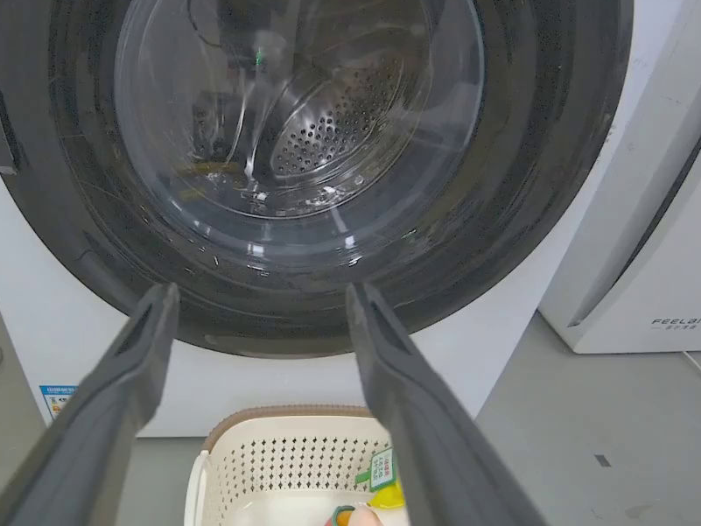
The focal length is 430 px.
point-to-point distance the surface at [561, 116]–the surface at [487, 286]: 16.3 centimetres
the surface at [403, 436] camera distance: 6.9 centimetres
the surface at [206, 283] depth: 40.9 centimetres
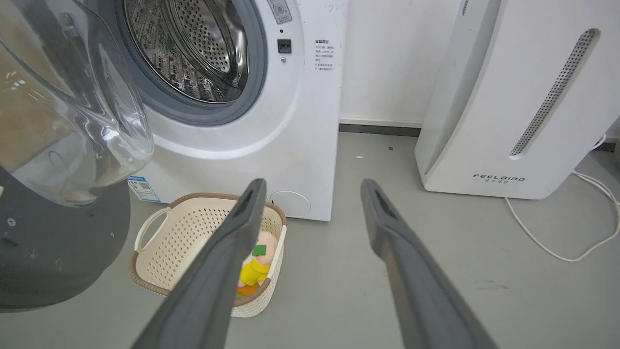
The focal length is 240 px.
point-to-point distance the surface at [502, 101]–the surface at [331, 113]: 40.0 centimetres
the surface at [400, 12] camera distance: 73.3 centimetres
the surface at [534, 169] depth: 63.2 centimetres
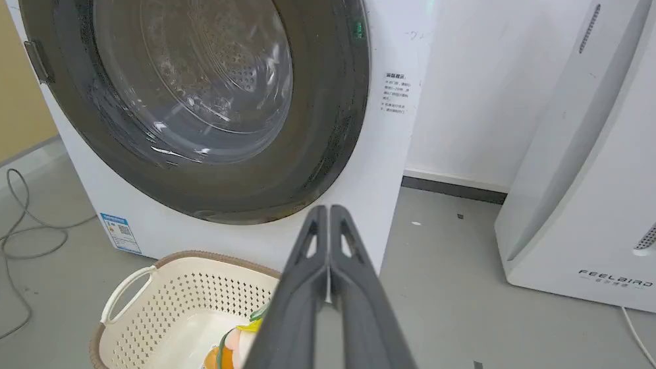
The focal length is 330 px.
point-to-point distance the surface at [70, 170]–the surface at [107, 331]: 85.2 centimetres
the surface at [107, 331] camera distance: 45.8 centimetres
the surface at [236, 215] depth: 51.0 centimetres
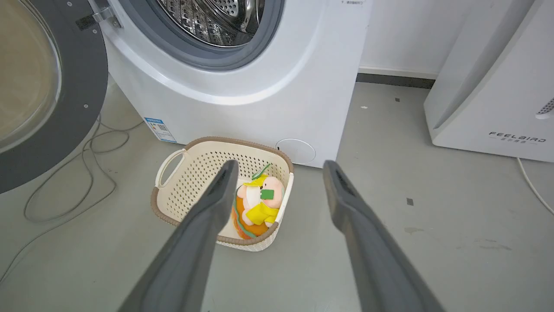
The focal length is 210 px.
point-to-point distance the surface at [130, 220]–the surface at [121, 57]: 43.7 centimetres
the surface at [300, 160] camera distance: 61.3 centimetres
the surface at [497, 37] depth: 42.5 centimetres
